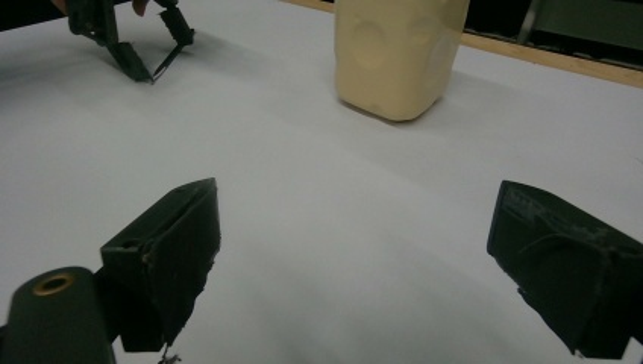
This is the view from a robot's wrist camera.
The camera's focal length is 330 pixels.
Q: Can you tell if the cup @ [398, 52] is more than 10 centimeters away from the camera? Return a boolean.
A: True
Q: From where this photo was taken, how far away is point [443, 73] in cm? Roughly is fine. Answer in a sentence.
A: From the look of it, point [443, 73] is 27 centimeters from the camera.
Q: What depth does the camera see point [167, 316] at in cm? Roughly is fine. Answer in a sentence.
A: The range from the camera to point [167, 316] is 7 centimeters.
Q: how far away is point [222, 158] from the camera in this shot
Measure in cm. Roughly is fine. Answer in a sentence.
A: The distance between the lens and point [222, 158] is 25 centimeters.
Q: Report the depth difference of point [81, 152] with respect to point [269, 348]. Measure in cm. Roughly is fine. Answer in a sentence.
A: The depth offset of point [81, 152] relative to point [269, 348] is 11 centimeters.
Q: From this vantage point, how far off is point [526, 313] in cm? Roughly is fine. Answer in a sentence.
A: Relative to the camera, point [526, 313] sits at a depth of 16 centimeters.
